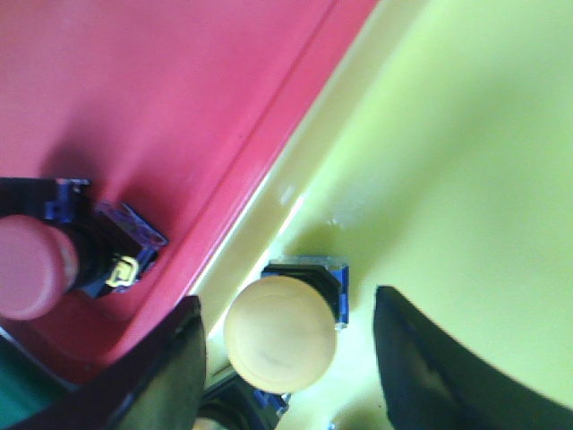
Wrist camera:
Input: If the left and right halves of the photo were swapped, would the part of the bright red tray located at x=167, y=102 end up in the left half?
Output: No
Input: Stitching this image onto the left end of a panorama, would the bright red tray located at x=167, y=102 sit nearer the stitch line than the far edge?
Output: No
